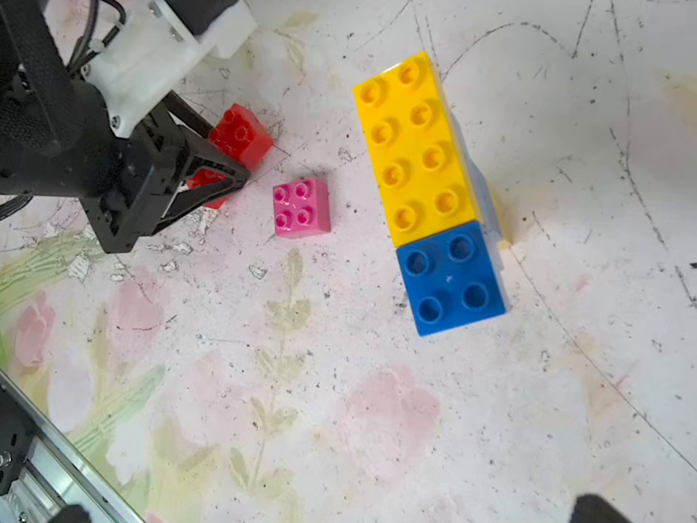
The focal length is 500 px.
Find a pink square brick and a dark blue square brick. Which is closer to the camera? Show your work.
Pink square brick: at (299, 199), depth ~ 31.3 cm
Dark blue square brick: at (446, 264), depth ~ 17.6 cm
Compare the depths: 17.6 < 31.3
Closer to the camera: dark blue square brick
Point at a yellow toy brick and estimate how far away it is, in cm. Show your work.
Pixel: (412, 144)
Endpoints: (385, 72), (440, 231)
Size in pixels = sqrt((440 - 385)**2 + (231 - 72)**2) = 168 px
Real size ~ 6.2 cm
Distance = focal length * real size / size in pixels = 500 * 6.2 / 168 = 18.5 cm
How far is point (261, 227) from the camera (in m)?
0.352
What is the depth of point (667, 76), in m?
0.249
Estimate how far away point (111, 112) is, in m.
0.252
